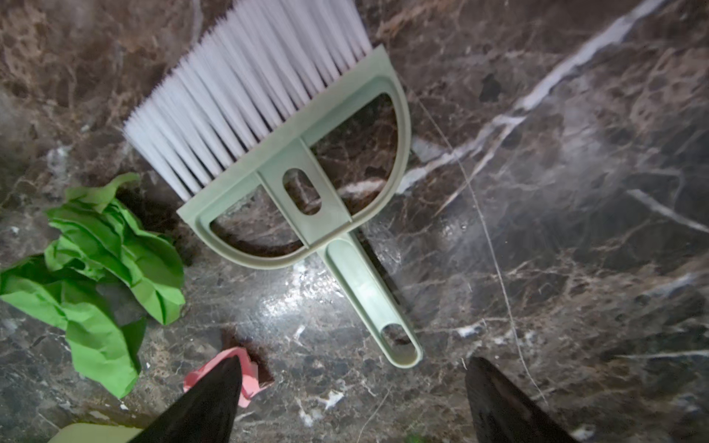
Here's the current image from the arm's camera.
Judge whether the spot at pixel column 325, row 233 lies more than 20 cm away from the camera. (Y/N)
N.
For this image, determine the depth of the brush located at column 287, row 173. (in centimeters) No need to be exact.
11
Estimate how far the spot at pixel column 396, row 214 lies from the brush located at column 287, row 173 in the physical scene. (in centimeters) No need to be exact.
5
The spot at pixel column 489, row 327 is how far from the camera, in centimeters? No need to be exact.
13
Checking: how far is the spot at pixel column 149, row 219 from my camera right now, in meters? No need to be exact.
0.12
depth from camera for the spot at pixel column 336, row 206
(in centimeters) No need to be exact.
11
